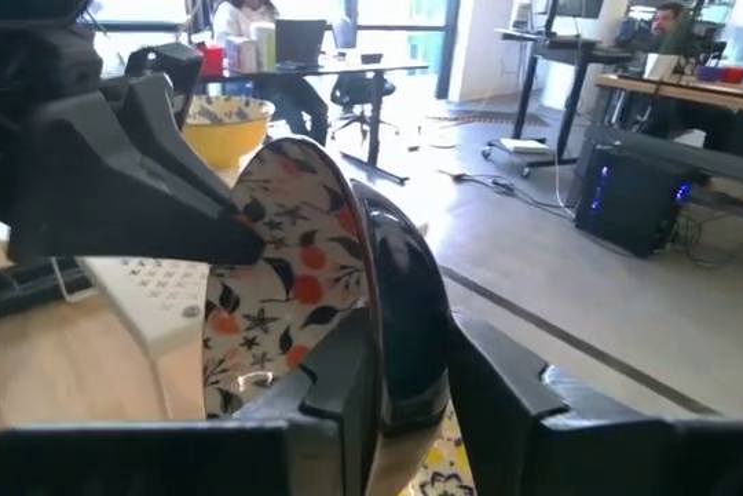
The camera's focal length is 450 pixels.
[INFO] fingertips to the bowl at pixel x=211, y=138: 14 in
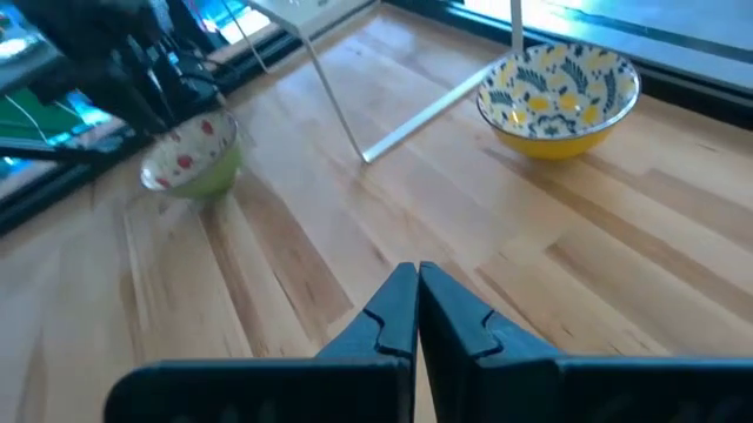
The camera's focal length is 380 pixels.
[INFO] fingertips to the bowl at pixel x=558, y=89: 12 in
